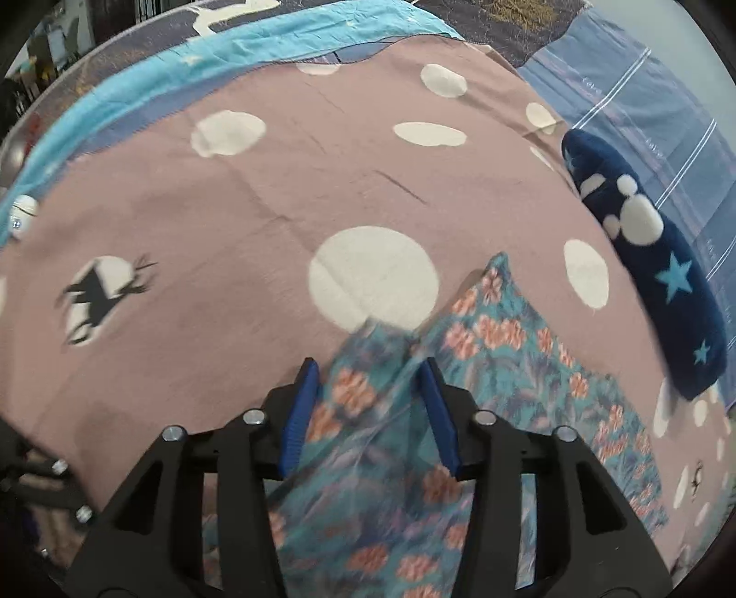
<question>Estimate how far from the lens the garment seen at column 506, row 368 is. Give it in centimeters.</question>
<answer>Roughly 13.3 cm from the viewpoint.</answer>
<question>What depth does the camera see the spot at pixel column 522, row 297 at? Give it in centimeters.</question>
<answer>That's 15.7 cm.</answer>
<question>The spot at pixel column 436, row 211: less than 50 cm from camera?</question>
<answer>yes</answer>
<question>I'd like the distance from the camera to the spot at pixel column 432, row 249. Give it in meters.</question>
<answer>Maybe 0.168 m.</answer>
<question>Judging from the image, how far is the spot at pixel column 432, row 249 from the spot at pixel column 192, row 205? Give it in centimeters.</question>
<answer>~16.3 cm</answer>
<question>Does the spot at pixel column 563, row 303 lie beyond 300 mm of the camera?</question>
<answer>no</answer>
